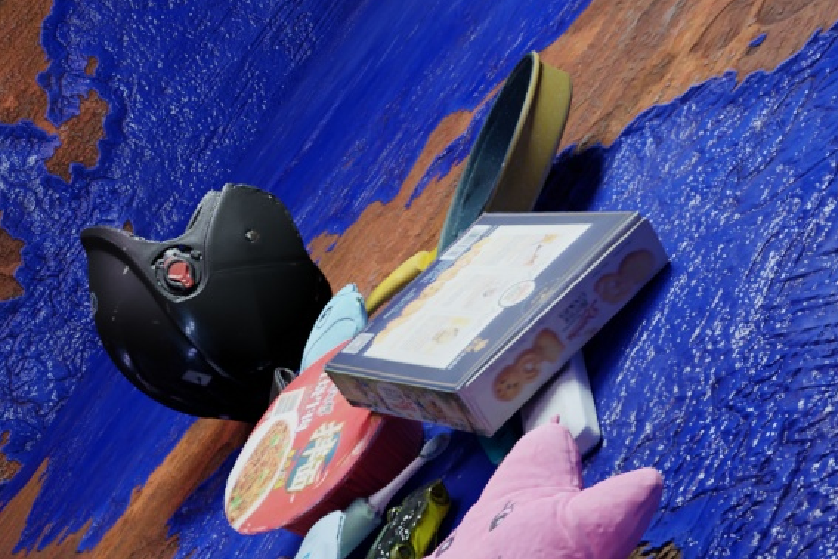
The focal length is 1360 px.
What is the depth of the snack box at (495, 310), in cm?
93.1
